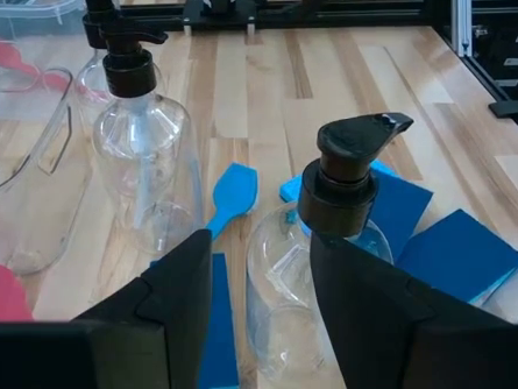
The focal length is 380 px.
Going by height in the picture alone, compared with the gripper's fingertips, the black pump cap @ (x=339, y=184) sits higher.
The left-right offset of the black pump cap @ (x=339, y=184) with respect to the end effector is 31 mm right.
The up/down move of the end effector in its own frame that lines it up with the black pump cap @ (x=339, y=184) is 6 mm up.
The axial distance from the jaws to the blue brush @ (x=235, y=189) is 218 mm.
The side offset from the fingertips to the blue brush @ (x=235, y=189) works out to 5 mm left.
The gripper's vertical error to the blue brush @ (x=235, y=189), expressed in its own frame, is 65 mm down.
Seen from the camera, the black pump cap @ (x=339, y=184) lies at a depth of 141 mm.
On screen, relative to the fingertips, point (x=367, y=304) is lower.
